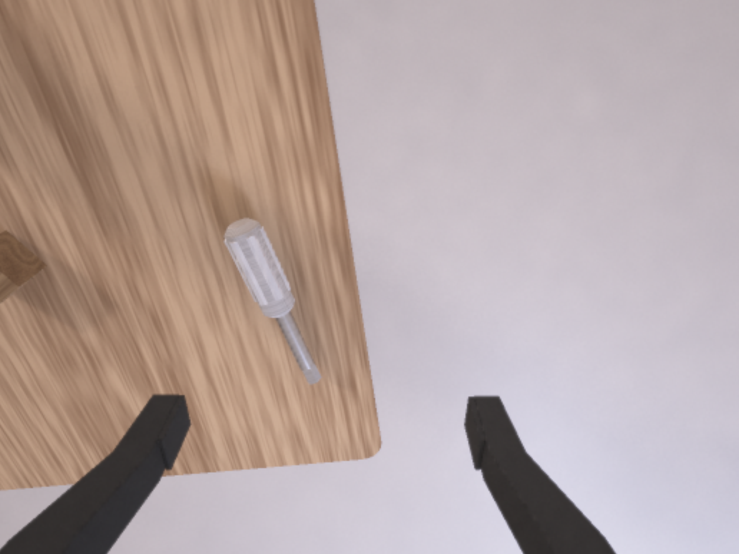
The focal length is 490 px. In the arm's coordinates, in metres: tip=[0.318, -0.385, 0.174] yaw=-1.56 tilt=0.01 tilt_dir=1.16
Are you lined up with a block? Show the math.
Block: pixel (3, 269)
Spot straight below the gripper: (345, 260)
Gap right in the picture ≈ -0.146 m
Gap up in the picture ≈ 0.003 m
Picture right, in the arm's axes = (cos(yaw), sin(yaw)) = (cos(-1.56), sin(-1.56)) = (0.011, -1.000)
Picture up, in the arm's axes = (-sin(yaw), cos(yaw)) = (1.000, 0.011)
Move = gap right * picture right + gap up * picture up = -0.146 * (0.011, -1.000) + 0.003 * (1.000, 0.011) = (0.001, 0.146) m
Goal = tip + move = (0.318, -0.385) + (0.001, 0.146) = (0.319, -0.239) m
Distance to move = sqrt(0.001^2 + 0.146^2) = 0.146 m
Lined up (within 0.02 m)? 0.146 >= 0.02, so no
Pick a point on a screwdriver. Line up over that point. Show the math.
Screwdriver: pixel (268, 287)
Spot straight below the gripper: (345, 260)
Gap right in the picture ≈ -0.034 m
Gap up in the picture ≈ -0.006 m
Picture right, in the arm's axes = (cos(yaw), sin(yaw)) = (cos(-1.56), sin(-1.56)) = (0.011, -1.000)
Picture up, in the arm's axes = (-sin(yaw), cos(yaw)) = (1.000, 0.011)
Move = gap right * picture right + gap up * picture up = -0.034 * (0.011, -1.000) + (-0.006) * (1.000, 0.011) = (-0.006, 0.034) m
Goal = tip + move = (0.318, -0.385) + (-0.006, 0.034) = (0.312, -0.351) m
Distance to move = sqrt((-0.006)^2 + 0.034^2) = 0.035 m
Lined up before moving (within 0.02 m)? 0.035 >= 0.02, so no
